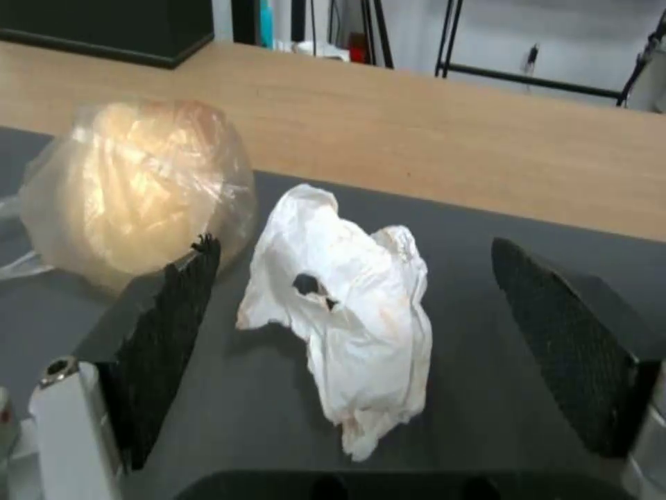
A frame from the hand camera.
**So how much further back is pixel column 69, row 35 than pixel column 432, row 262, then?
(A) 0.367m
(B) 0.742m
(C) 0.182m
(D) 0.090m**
(C)

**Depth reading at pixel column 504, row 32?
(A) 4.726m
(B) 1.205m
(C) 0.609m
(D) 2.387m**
(D)

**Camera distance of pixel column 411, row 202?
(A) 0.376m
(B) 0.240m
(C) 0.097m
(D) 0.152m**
(B)

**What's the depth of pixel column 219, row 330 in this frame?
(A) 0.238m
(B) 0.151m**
(B)

